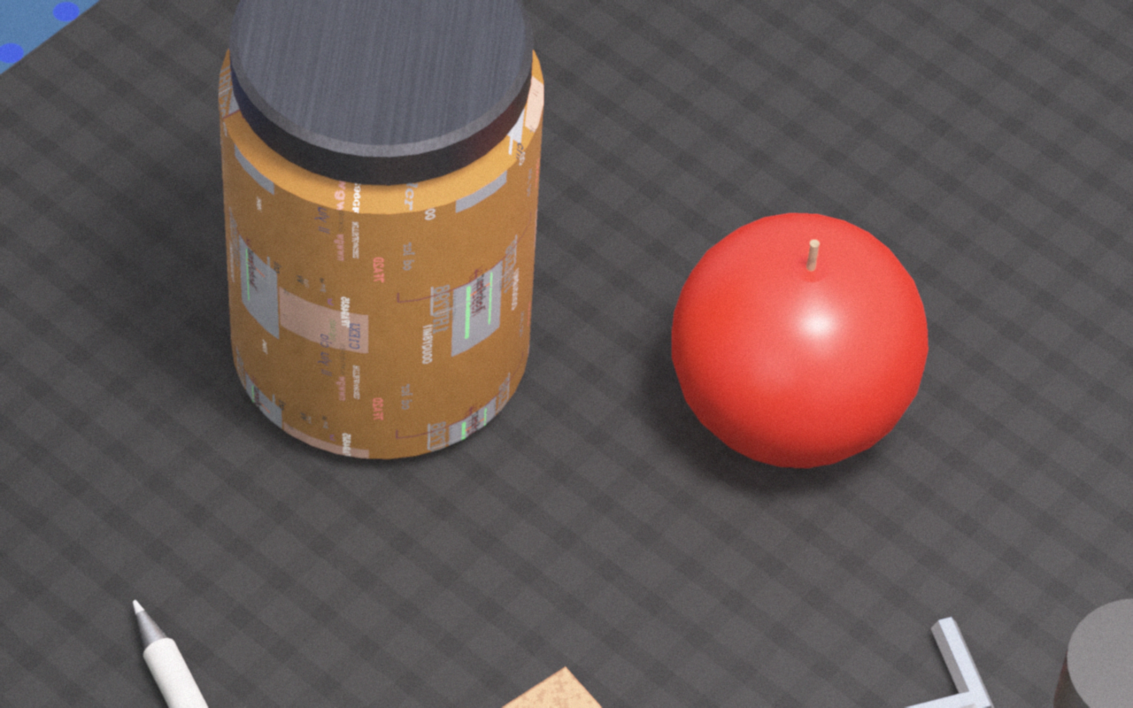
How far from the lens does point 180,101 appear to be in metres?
1.045

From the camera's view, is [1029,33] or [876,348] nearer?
[876,348]

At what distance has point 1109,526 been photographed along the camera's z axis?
969mm

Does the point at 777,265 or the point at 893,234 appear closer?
the point at 777,265

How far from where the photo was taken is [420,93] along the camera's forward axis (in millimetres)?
878

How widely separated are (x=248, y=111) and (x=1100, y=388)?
0.869ft

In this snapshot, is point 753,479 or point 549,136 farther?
point 549,136

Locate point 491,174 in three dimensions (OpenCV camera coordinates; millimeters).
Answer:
(-19, -45, 888)

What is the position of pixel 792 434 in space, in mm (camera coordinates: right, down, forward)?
(60, 21, 938)

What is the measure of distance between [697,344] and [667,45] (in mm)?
154

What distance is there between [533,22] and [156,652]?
0.251 m

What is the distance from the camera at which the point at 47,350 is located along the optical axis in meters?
0.989

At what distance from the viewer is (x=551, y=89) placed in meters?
1.054

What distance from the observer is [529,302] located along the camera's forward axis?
0.964 meters

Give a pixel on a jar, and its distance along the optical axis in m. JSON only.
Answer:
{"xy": [381, 215], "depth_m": 0.881}

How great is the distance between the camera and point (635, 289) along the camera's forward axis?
3.315ft

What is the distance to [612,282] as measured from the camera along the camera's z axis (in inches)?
39.83

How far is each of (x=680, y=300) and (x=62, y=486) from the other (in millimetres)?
174
